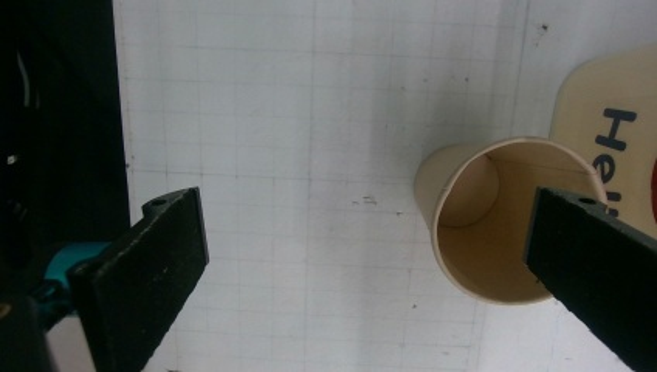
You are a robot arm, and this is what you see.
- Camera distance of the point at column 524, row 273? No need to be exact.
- 16 cm
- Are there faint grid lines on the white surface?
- Yes, there are.
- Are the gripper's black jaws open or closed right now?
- The gripper is open, with a wide gap between its jaws.
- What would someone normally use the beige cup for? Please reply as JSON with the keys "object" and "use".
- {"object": "beige cup", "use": "holding a drink"}
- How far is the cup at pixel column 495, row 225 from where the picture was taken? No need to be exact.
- 20 cm
